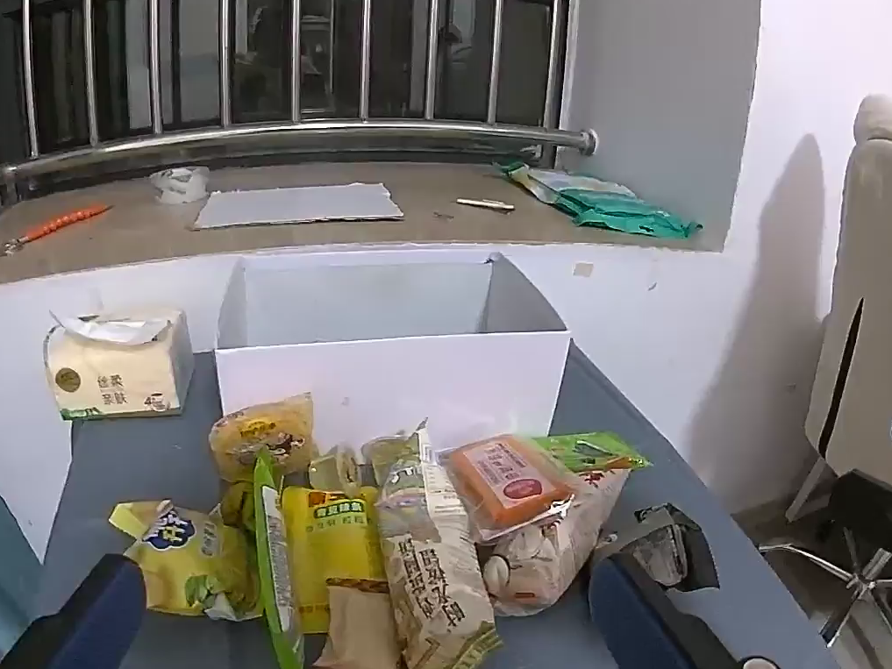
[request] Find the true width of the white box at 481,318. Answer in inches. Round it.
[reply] 11 inches
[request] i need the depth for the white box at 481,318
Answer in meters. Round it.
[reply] 0.62 meters
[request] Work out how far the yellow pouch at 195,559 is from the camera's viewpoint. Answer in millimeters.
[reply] 301 millimeters
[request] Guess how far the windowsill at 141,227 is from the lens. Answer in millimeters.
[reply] 653 millimeters
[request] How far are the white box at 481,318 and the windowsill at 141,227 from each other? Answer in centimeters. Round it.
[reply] 46 centimeters
